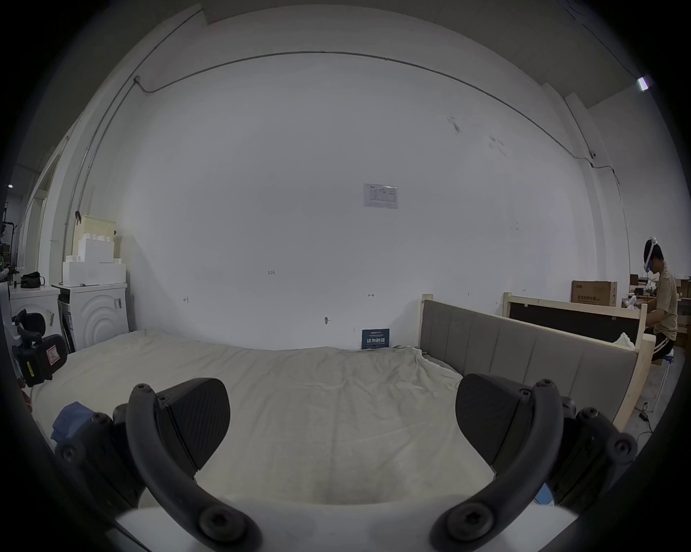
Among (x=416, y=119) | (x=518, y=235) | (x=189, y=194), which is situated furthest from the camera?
(x=518, y=235)

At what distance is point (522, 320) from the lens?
1.200m

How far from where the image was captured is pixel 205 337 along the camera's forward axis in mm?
1128

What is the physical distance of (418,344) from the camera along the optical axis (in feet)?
3.992

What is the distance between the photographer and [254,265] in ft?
3.840

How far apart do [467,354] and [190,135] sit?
234.5cm

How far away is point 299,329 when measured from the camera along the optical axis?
3.924ft

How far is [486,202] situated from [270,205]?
1626 millimetres

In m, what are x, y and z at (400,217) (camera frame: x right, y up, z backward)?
(0.356, 0.383, -1.260)

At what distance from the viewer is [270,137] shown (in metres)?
1.162

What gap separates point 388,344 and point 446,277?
23.64 inches

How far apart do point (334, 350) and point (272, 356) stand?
35.8cm

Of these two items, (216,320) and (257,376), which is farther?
(216,320)

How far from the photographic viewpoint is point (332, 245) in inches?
47.93

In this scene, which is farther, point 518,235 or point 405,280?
point 518,235

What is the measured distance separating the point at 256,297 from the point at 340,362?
0.634m

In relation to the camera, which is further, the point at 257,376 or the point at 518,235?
the point at 518,235

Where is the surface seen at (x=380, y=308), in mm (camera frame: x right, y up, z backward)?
(216, -199, -1248)

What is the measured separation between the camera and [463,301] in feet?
4.295

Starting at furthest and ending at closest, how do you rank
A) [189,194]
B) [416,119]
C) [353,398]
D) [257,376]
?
[416,119] → [189,194] → [257,376] → [353,398]

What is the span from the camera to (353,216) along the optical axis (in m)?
1.229

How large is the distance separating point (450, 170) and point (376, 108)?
0.759 metres

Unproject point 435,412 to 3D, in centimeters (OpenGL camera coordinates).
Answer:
(28.6, -43.6, -51.9)
